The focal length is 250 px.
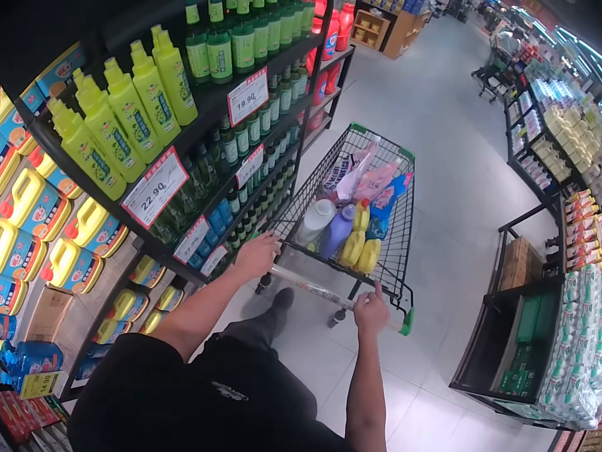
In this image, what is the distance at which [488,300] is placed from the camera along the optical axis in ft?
5.315

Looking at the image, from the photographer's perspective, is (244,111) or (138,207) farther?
(244,111)

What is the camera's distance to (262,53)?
51.1cm

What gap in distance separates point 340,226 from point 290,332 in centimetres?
73.0

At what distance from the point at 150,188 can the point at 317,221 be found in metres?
0.647

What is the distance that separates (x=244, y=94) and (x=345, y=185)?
53.6cm

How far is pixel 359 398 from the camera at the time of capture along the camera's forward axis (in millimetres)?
440

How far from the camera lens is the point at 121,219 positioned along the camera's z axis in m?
0.391

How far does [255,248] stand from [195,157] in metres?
0.265

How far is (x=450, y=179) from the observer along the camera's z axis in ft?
6.160

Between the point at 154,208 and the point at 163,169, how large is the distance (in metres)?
0.086

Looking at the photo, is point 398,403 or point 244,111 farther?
point 398,403

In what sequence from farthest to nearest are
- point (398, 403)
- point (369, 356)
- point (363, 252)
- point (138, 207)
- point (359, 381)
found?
point (398, 403) → point (363, 252) → point (369, 356) → point (359, 381) → point (138, 207)

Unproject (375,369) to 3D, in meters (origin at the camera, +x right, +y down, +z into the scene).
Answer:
(0.178, 0.335, 0.506)

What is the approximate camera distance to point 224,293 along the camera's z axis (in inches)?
19.98

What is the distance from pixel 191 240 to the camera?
0.673 metres

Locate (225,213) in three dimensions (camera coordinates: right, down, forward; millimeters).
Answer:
(-273, -48, 892)

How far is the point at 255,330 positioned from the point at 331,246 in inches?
18.82

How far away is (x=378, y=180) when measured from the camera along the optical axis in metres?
1.042

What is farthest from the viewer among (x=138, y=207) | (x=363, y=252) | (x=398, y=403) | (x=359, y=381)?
(x=398, y=403)

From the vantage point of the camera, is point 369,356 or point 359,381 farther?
point 369,356

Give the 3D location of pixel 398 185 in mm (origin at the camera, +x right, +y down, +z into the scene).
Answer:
(438, -187, 1076)

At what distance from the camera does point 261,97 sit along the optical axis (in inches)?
22.76
